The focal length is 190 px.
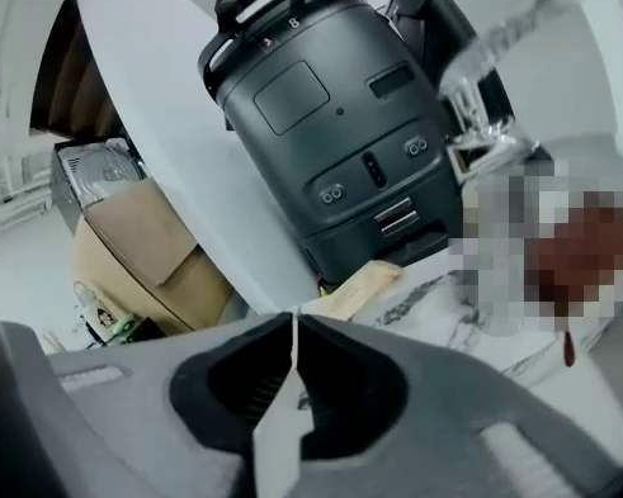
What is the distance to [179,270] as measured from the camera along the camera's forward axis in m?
0.456

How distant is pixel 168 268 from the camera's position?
0.410m

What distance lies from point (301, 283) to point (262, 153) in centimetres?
52.3

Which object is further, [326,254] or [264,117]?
[326,254]

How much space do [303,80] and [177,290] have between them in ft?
2.037

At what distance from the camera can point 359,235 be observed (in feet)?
1.671

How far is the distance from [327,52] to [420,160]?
1.089ft

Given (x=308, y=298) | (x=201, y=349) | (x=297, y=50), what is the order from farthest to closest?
(x=308, y=298) → (x=297, y=50) → (x=201, y=349)

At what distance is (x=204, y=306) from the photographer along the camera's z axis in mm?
518

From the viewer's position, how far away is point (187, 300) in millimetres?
468

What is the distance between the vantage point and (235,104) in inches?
15.45

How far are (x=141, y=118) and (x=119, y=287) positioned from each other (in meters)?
0.485

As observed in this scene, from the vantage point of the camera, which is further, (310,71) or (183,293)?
(183,293)

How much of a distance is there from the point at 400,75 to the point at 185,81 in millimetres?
846

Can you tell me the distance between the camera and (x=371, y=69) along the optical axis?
31.2cm

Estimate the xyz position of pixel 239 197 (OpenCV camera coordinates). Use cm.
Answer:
(-25.4, -18.0, 62.4)

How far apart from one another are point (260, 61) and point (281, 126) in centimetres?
17.5

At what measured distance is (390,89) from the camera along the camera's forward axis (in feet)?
1.086

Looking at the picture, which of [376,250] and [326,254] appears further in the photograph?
[326,254]

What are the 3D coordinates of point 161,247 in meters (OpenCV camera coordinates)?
(-0.382, 0.008, 0.410)

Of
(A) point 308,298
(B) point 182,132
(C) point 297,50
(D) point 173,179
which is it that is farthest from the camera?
(A) point 308,298

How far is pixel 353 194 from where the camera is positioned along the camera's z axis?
0.457 m

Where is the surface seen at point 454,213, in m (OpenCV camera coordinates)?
(0.383, -0.082, 0.448)
